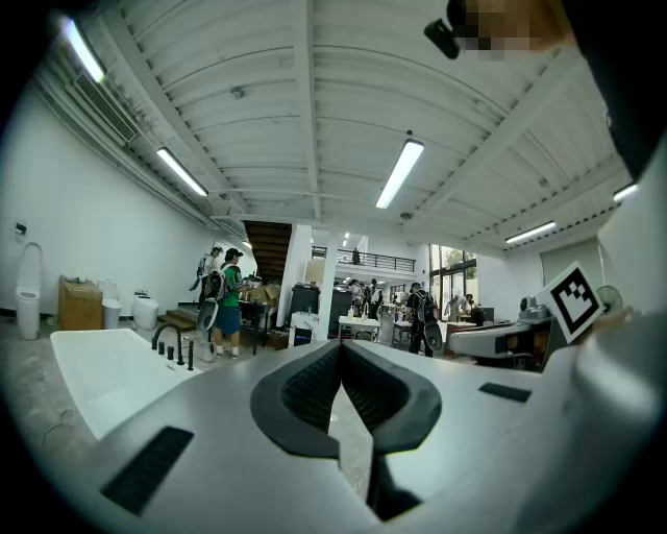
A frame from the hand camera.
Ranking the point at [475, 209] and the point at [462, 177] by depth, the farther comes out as the point at [475, 209].
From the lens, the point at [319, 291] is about 342cm away.
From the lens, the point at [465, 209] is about 236cm away.
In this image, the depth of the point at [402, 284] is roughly 587cm.
